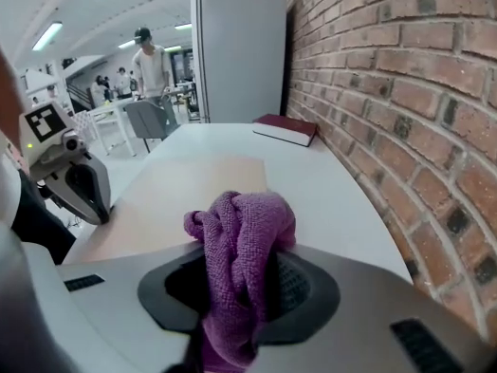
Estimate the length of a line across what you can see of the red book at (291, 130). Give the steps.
True span: about 21.7 cm
Opposite edges: (254, 122), (313, 135)
Apparent span = sqrt((313 - 254)^2 + (135 - 122)^2) = 60 px
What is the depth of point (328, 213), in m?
0.248
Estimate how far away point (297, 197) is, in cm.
28.4
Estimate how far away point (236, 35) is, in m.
0.684
